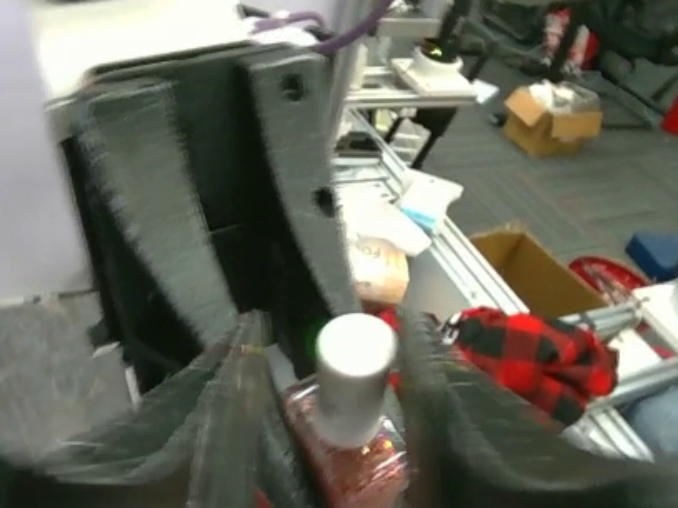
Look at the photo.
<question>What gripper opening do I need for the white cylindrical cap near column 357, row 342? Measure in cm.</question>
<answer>approximately 1.5 cm</answer>
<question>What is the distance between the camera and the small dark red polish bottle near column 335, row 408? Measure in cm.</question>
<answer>approximately 13.8 cm</answer>
